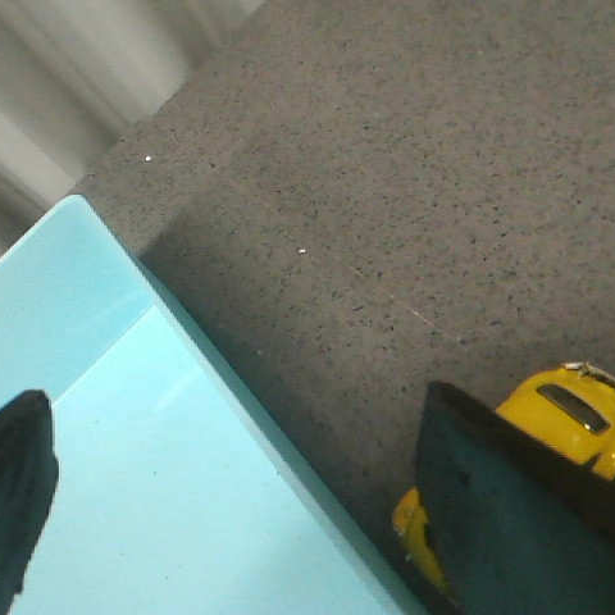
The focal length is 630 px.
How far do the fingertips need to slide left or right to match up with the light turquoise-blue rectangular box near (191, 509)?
Best guess: 17mm left.
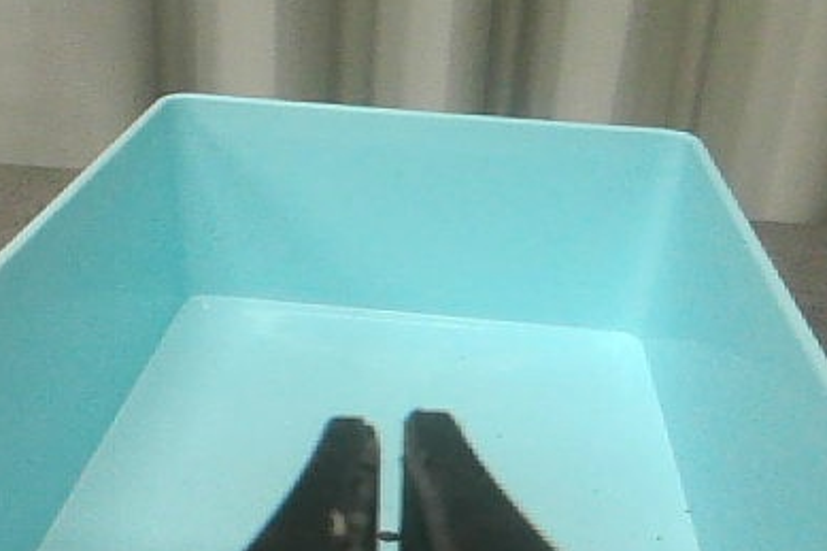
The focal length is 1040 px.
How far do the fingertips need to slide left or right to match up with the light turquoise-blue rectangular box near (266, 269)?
Best guess: 51mm left.
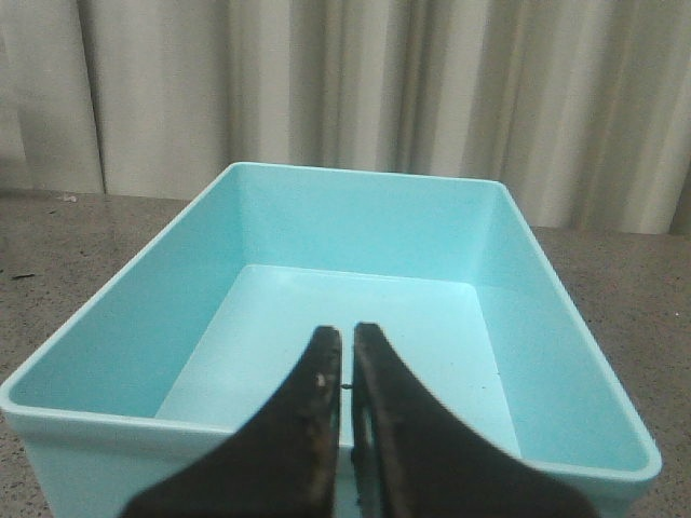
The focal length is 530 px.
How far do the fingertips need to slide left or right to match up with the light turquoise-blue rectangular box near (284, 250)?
Best guess: 52mm left.
